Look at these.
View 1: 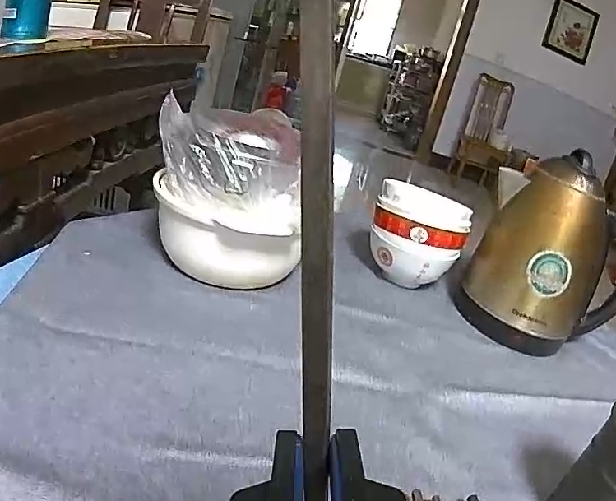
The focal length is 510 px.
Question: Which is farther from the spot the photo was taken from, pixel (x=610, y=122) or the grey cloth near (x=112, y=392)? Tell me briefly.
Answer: I think pixel (x=610, y=122).

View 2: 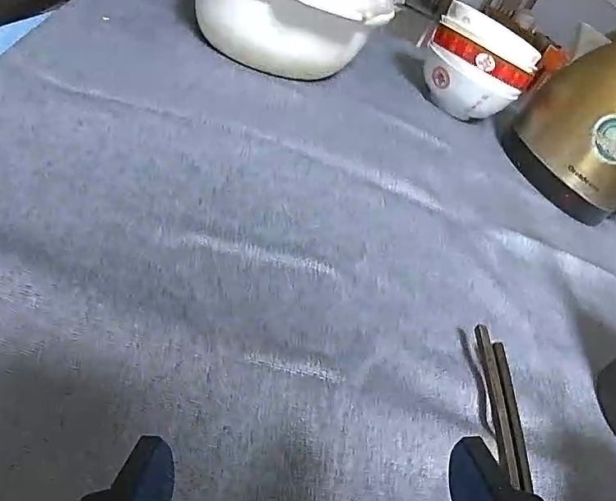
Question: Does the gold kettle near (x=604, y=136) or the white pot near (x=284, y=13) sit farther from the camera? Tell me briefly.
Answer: The gold kettle sits farther back.

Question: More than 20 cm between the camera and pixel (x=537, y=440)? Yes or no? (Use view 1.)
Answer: yes

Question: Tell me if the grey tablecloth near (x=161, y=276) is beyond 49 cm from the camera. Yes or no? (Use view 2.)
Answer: no

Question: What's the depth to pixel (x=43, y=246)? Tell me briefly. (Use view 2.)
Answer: It's about 20.7 cm away.

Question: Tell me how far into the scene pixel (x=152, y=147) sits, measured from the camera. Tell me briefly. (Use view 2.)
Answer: Approximately 28.7 cm.

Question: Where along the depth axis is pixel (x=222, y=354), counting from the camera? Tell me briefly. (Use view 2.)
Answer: The camera is 20.8 cm from pixel (x=222, y=354).

